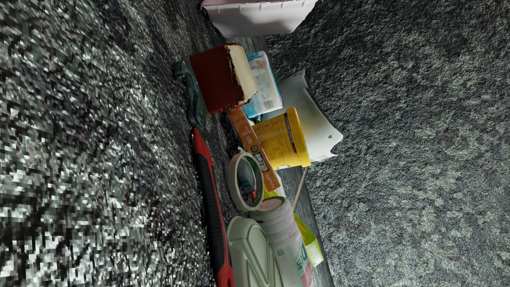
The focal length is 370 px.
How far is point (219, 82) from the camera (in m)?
0.499
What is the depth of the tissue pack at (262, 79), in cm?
76.8
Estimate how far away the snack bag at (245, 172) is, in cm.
58.2
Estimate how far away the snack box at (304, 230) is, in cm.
68.2
